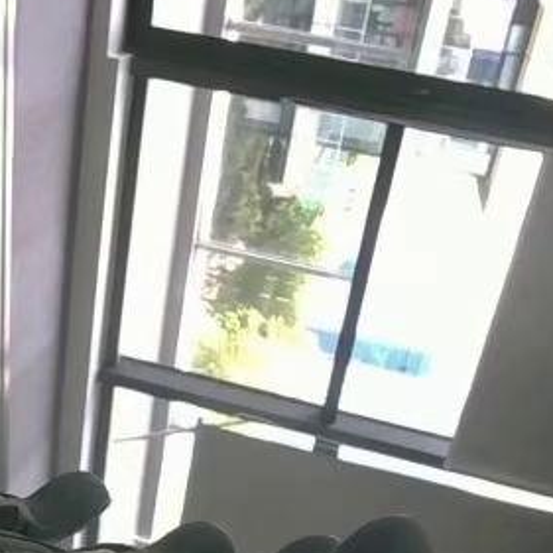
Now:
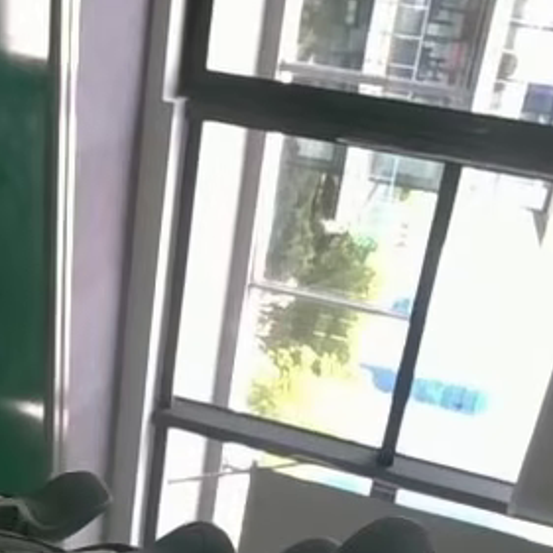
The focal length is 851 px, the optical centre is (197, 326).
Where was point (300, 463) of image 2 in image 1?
[245, 421]
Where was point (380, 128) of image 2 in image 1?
[327, 89]
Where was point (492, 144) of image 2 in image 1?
[437, 106]
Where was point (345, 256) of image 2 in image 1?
[292, 220]
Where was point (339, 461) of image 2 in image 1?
[283, 419]
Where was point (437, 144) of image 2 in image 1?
[383, 105]
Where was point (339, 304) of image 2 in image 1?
[286, 265]
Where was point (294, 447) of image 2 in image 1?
[239, 406]
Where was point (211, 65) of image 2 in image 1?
[156, 22]
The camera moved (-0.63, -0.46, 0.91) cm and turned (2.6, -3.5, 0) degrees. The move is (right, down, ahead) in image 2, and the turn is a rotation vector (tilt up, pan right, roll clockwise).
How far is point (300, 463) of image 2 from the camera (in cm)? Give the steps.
In image 1: (245, 421)
Lens distortion: small
Without the rotation = (245, 421) rotated by (-2.6, 3.5, 0) degrees = (298, 461)
Disparity in x = 298 - 300 = -2 px, too small to triangulate
Depth: about 266.0 cm
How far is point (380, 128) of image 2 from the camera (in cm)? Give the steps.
In image 1: (327, 89)
Lens distortion: small
Without the rotation = (327, 89) rotated by (-2.6, 3.5, 0) degrees = (379, 128)
Disparity in x = 379 - 380 = -1 px, too small to triangulate
Depth: about 223.1 cm
